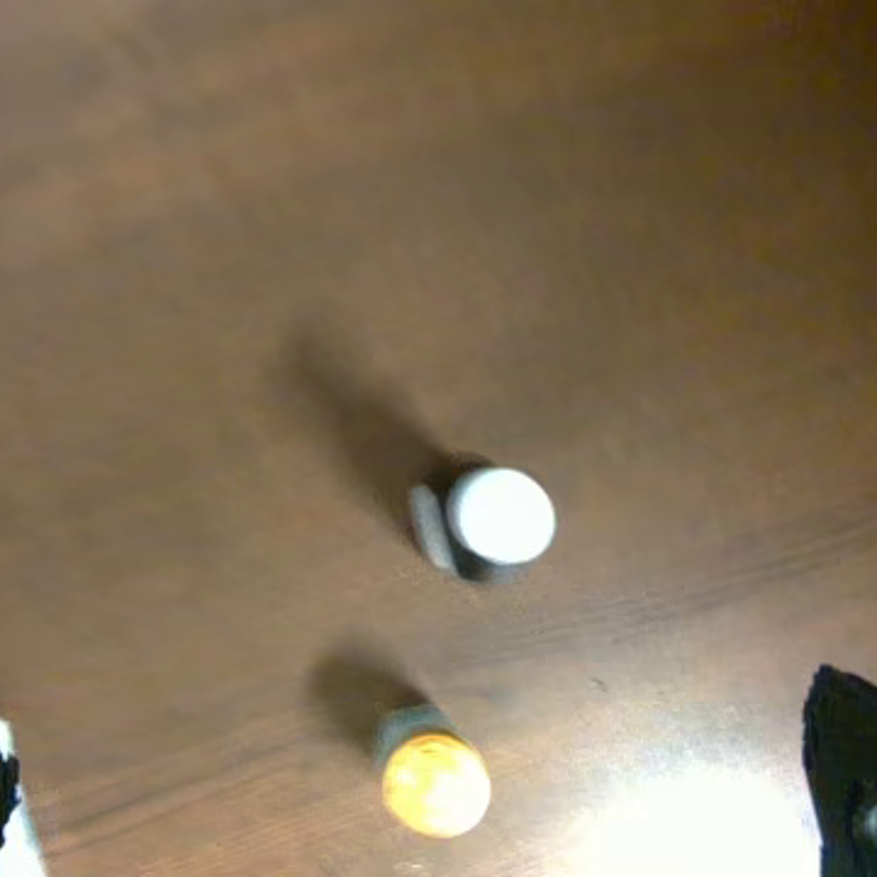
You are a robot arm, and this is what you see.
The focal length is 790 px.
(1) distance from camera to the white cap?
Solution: about 10.5 inches
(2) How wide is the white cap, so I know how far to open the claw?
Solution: about 1.4 inches
